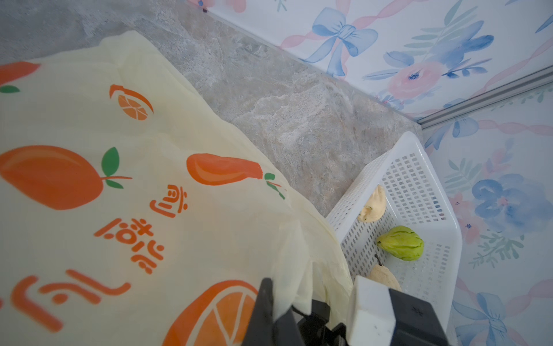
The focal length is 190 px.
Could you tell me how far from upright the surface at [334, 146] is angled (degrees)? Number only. 90
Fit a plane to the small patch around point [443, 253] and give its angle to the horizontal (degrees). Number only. 75
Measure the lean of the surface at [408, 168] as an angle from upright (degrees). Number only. 19
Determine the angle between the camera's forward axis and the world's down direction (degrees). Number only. 34
